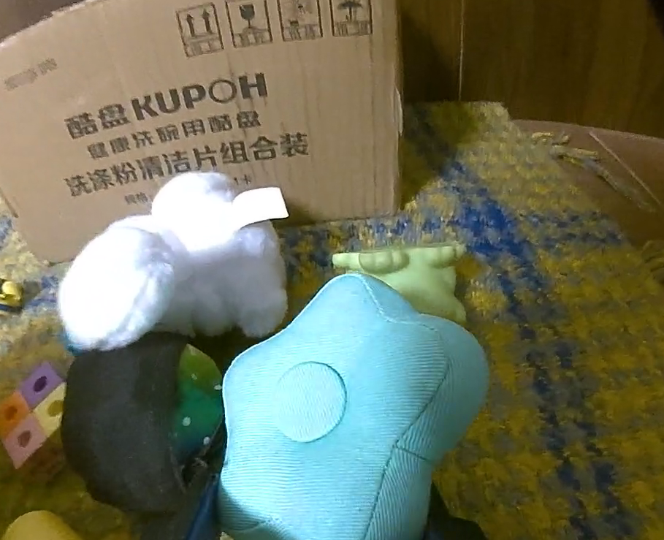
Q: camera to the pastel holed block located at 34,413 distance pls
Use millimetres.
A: Depth: 154mm.
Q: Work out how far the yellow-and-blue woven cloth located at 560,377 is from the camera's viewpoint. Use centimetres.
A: Approximately 16.8cm.
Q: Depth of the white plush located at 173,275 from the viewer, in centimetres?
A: The camera is 11.7cm from the white plush located at 173,275.
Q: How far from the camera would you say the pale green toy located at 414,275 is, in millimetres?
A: 173mm, roughly.
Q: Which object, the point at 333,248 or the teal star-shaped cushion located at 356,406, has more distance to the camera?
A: The farther one is the point at 333,248.
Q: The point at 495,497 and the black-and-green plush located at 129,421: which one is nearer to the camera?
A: The black-and-green plush located at 129,421 sits closer.
